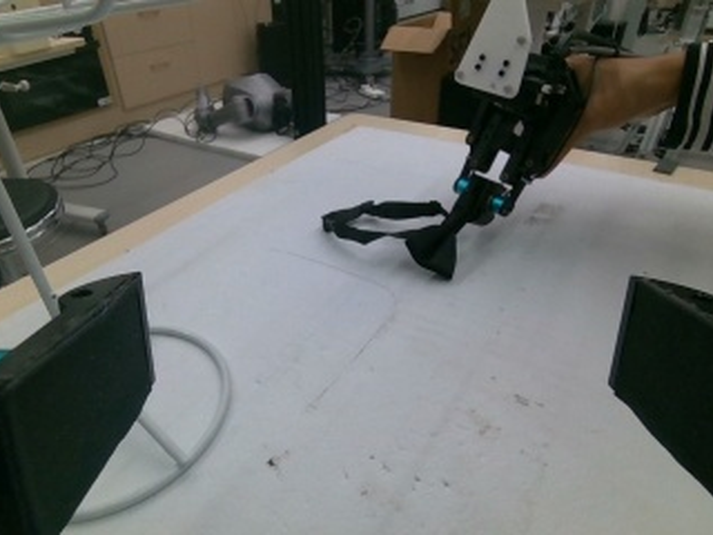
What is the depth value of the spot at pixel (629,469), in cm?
25.0 centimeters
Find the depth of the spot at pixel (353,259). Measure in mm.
409 millimeters
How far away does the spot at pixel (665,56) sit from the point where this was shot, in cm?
38.5 centimeters
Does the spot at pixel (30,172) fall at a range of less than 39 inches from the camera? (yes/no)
No
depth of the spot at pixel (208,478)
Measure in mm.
242 millimeters
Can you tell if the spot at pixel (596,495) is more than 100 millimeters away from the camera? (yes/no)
Yes
